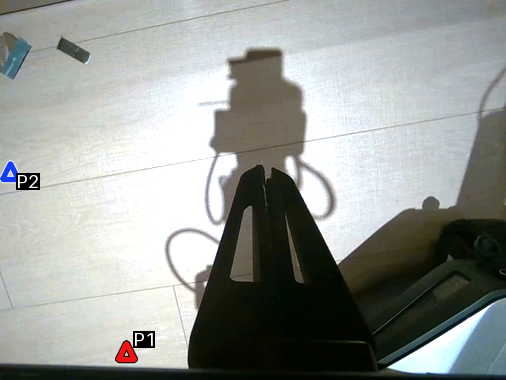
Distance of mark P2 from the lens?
roughly 517 mm
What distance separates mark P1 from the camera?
roughly 585 mm
